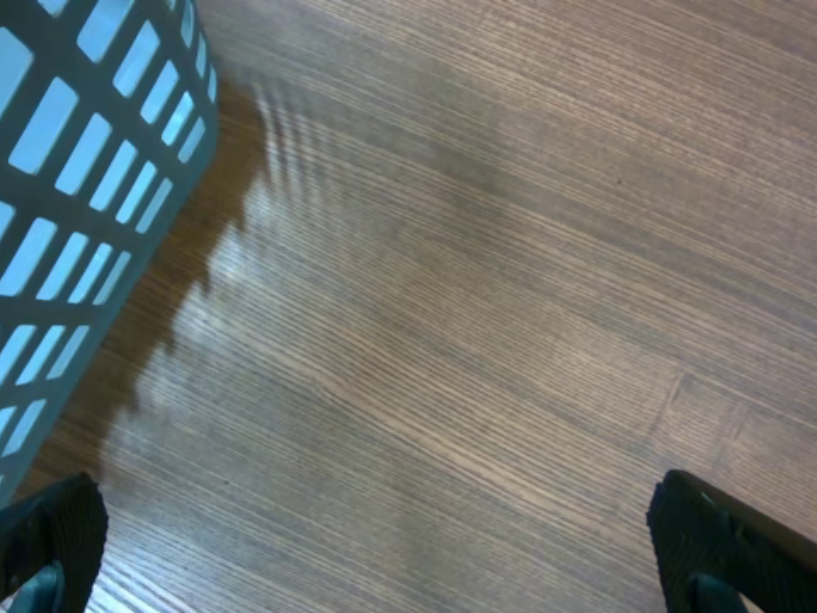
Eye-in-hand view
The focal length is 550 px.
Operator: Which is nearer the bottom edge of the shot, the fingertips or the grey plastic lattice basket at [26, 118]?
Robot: the fingertips
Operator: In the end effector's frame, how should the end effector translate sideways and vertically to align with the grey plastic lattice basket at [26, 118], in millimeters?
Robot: left by 90, up by 54
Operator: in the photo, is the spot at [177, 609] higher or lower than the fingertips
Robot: lower
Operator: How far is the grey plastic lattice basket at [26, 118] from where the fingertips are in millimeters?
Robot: 130
